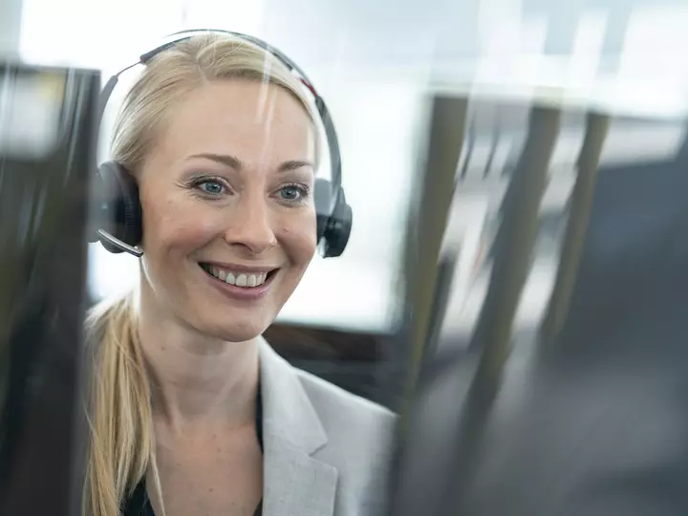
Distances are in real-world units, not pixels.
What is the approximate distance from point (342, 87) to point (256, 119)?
0.38ft

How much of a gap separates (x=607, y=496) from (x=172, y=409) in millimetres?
553

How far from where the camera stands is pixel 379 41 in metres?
0.85

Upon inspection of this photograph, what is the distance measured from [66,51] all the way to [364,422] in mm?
525

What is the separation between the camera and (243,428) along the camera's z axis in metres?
0.86

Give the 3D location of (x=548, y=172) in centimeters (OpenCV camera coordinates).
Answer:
(25, -11, 90)

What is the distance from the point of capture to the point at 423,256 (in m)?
0.86

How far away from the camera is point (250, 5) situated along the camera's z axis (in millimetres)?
798

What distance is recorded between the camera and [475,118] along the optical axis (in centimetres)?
88

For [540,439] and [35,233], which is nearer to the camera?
[35,233]

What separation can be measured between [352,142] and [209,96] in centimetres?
17

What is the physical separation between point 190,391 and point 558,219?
19.5 inches

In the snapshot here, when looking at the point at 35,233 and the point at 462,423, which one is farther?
the point at 462,423

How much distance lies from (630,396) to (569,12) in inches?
19.3

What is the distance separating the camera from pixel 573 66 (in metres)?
0.92

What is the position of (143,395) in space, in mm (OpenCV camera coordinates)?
(-223, 152, 801)

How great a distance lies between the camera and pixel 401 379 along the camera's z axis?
849 mm

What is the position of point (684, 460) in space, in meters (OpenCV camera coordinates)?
(0.45, 0.26, 0.95)

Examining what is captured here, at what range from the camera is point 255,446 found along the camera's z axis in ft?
2.79

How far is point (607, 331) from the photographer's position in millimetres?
934

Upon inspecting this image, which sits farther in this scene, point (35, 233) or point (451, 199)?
point (451, 199)
